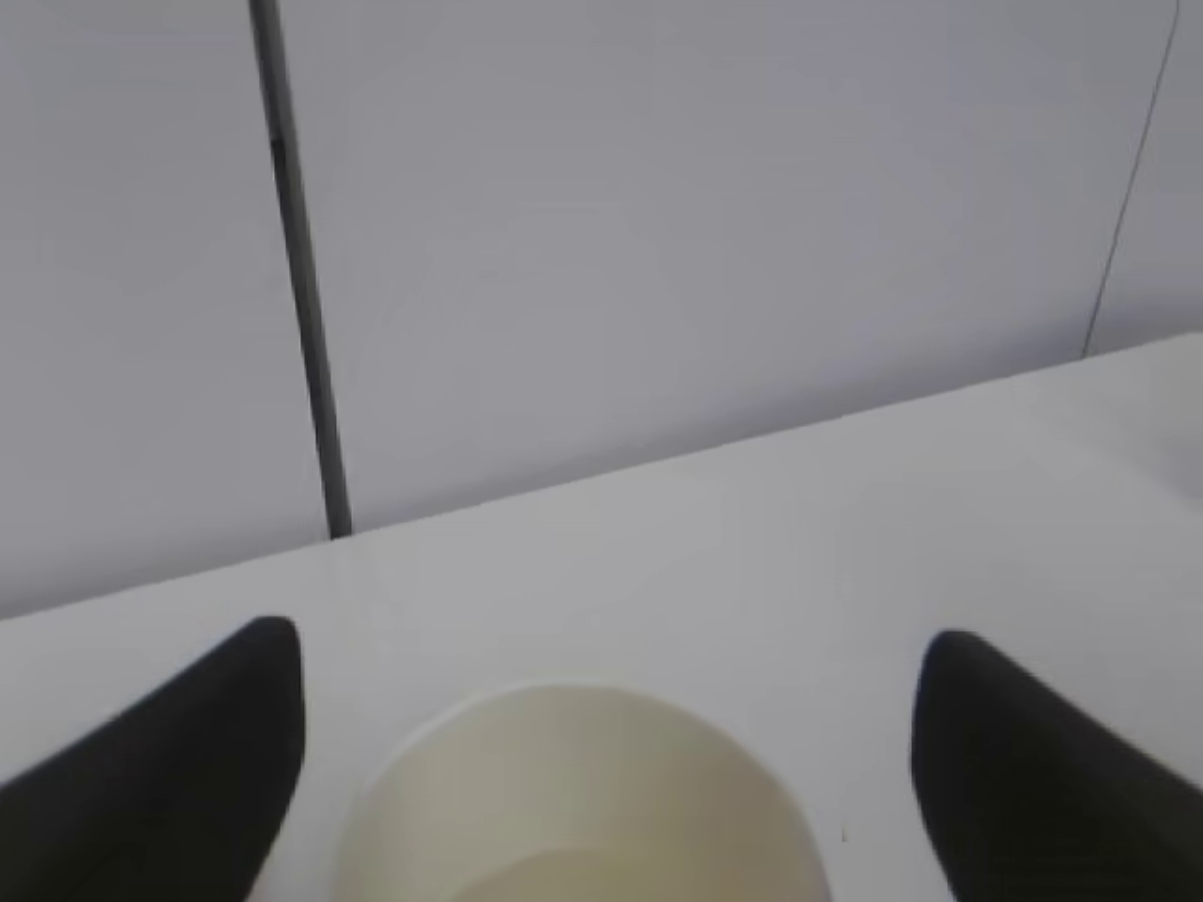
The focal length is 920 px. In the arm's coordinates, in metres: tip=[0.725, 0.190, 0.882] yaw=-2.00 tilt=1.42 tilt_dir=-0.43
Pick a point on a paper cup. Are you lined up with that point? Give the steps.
Paper cup: pixel (587, 799)
Going straight down, the gripper lands: below the picture
Offset right in the picture: about -0.005 m
Offset up in the picture: about 0.024 m
Picture right, in the arm's axes = (cos(yaw), sin(yaw)) = (cos(-2.00), sin(-2.00)) = (-0.416, -0.909)
Picture up, in the arm's axes = (-sin(yaw), cos(yaw)) = (0.909, -0.416)
Move = offset right * picture right + offset up * picture up = -0.005 * (-0.416, -0.909) + 0.024 * (0.909, -0.416) = (0.024, -0.005) m
New position = tip + move = (0.725, 0.190) + (0.024, -0.005) = (0.749, 0.185) m
Length of the move = sqrt(0.024^2 + (-0.005)^2) = 0.025 m
Lined up (within 0.02 m)? 0.025 >= 0.02, so no
